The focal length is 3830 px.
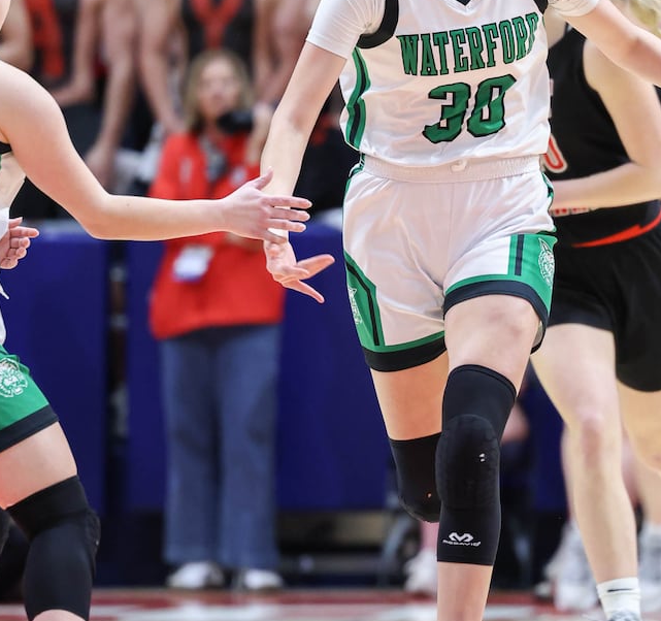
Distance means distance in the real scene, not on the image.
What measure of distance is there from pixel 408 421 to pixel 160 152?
10506 mm

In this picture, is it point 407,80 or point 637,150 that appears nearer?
point 407,80

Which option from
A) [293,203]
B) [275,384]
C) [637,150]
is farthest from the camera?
[275,384]

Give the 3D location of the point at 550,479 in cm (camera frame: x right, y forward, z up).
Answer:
(112, 1956, -86)

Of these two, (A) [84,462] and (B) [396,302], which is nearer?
(B) [396,302]

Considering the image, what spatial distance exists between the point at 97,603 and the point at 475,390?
9.18 meters

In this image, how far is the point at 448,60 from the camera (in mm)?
9475

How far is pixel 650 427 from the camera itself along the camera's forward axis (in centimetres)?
1246

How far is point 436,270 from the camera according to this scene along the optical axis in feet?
31.7

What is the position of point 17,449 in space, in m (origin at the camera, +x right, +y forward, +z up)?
(-0.67, 8.22, -0.30)

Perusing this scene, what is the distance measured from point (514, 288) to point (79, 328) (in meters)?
11.0

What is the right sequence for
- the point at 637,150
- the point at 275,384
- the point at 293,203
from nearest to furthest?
1. the point at 293,203
2. the point at 637,150
3. the point at 275,384

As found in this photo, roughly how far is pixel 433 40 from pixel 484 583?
1459 millimetres

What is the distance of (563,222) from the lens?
40.4 feet

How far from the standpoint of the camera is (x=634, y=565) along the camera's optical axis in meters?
11.4

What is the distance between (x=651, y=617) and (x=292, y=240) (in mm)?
3520

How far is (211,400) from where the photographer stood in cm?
1964

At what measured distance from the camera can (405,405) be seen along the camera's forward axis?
10050 mm

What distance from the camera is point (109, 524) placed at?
20484mm

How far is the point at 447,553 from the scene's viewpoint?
8.81 meters

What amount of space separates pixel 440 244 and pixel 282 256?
2.39 feet

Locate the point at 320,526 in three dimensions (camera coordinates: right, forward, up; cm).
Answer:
(-6, 2055, -116)

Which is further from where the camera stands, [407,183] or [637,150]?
[637,150]
